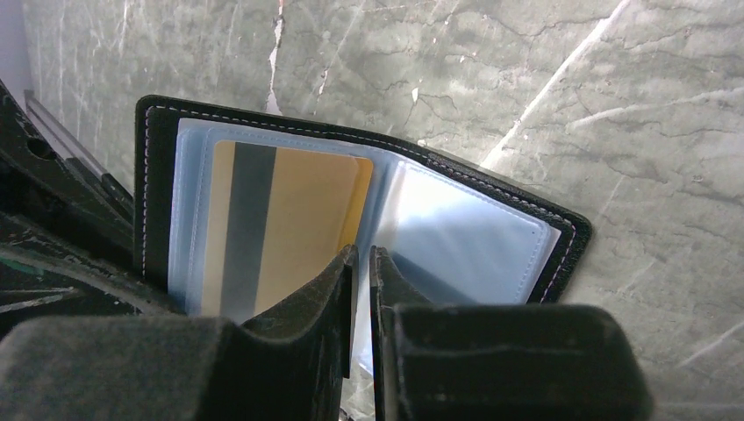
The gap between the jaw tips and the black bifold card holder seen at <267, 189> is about 2in.
